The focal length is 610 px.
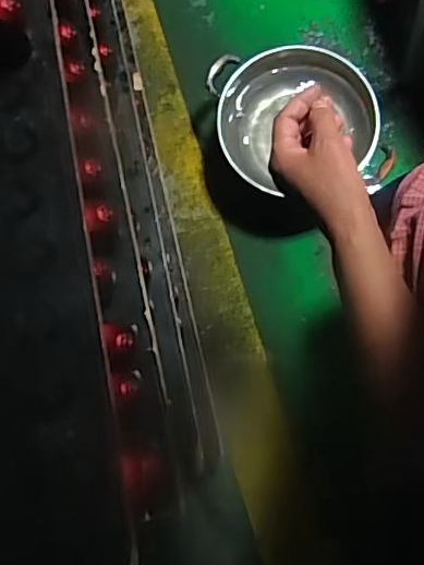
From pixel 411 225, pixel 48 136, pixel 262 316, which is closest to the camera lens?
pixel 411 225

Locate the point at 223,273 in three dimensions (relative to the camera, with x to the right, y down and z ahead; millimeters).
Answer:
(31, -25, 1402)

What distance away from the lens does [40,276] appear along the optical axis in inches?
32.42

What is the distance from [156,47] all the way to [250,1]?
26.6cm

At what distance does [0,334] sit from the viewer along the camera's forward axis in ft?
2.639

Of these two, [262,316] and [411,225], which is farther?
[262,316]

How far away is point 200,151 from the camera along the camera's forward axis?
1445 millimetres

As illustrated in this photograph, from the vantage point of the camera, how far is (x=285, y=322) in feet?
4.503

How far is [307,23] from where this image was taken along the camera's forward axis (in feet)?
4.787

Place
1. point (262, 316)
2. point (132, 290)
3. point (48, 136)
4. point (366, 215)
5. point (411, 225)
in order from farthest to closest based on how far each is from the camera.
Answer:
1. point (262, 316)
2. point (132, 290)
3. point (48, 136)
4. point (411, 225)
5. point (366, 215)

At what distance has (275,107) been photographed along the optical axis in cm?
132.5

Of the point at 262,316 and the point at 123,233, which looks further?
the point at 262,316

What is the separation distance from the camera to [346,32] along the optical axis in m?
1.426

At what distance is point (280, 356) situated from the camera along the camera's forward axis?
1.357 m

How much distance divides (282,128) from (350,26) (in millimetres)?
1104

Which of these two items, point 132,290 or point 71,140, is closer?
point 71,140

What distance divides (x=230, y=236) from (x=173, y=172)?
0.668 ft

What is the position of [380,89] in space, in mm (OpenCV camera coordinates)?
(419, -477, 1425)

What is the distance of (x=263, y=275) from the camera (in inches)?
55.06

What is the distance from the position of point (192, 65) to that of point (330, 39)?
0.356 metres

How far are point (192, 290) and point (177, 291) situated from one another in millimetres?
120

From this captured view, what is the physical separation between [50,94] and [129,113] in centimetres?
37.9

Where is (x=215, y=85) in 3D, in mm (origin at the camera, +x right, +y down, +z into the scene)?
(7, -425, 1279)
